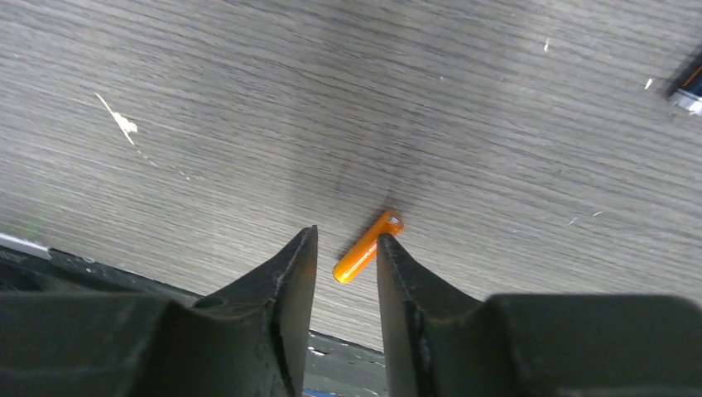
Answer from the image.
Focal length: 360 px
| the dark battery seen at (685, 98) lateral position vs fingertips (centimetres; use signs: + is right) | +10 |
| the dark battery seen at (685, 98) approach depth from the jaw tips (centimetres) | 1 |
